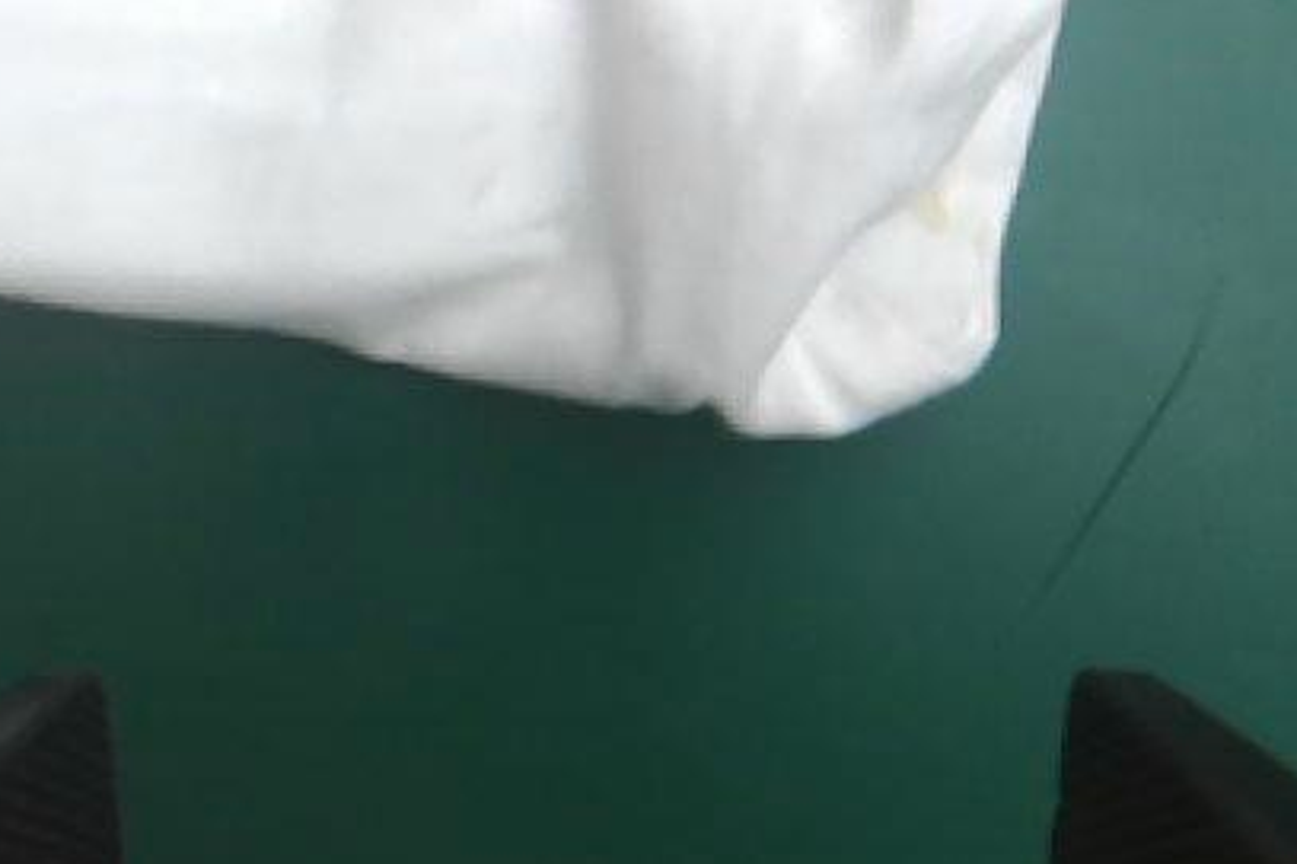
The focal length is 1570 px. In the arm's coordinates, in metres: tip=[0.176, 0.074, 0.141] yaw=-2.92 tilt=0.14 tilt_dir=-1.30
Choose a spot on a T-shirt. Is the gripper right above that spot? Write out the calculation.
T-shirt: pixel (176, 36)
Going straight down, the gripper lands at: (573, 523)
Offset right in the image ≈ -0.043 m
Offset up in the image ≈ 0.055 m
Image right, in the arm's axes = (cos(yaw), sin(yaw)) = (cos(-2.92), sin(-2.92)) = (-0.976, -0.220)
Image up, in the arm's axes = (-sin(yaw), cos(yaw)) = (0.220, -0.976)
Move = offset right × image right + offset up × image up = -0.043 × (-0.976, -0.220) + 0.055 × (0.220, -0.976) = (0.054, -0.044) m
Target = tip + move = (0.176, 0.074) + (0.054, -0.044) = (0.230, 0.030) m
Length of the move = √(0.054² + (-0.044)²) = 0.070 m
Lined up (within 0.02 m)? 0.070 ≥ 0.02, so no
